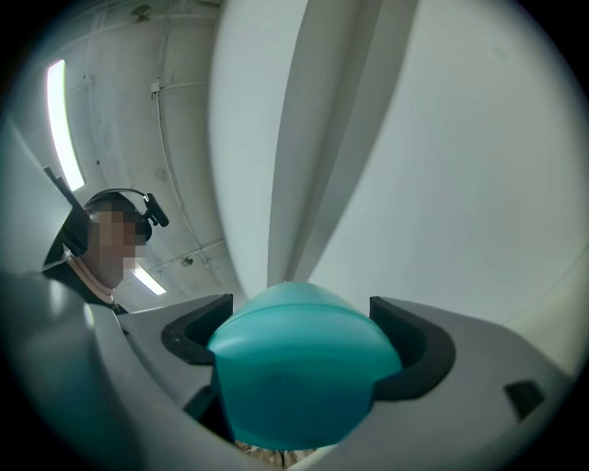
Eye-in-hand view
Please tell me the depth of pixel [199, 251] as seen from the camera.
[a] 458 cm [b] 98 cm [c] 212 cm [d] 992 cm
c
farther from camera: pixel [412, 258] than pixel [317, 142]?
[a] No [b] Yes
a
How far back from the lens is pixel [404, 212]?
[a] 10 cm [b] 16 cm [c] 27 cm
c
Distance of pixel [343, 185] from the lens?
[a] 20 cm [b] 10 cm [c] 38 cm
c
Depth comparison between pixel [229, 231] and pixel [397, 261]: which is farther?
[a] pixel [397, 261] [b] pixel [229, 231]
b
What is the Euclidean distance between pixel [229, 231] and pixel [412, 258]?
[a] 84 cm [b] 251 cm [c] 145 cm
c
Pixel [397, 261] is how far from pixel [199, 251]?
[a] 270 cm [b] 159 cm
a
